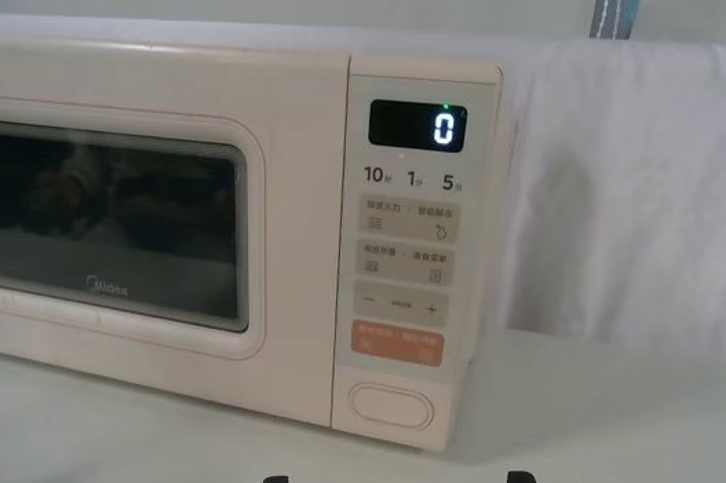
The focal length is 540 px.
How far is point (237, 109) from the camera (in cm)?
31.5
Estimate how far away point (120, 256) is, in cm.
38.3
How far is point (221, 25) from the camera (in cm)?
69.3
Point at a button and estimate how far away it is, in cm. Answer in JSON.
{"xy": [383, 403], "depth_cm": 36.0}
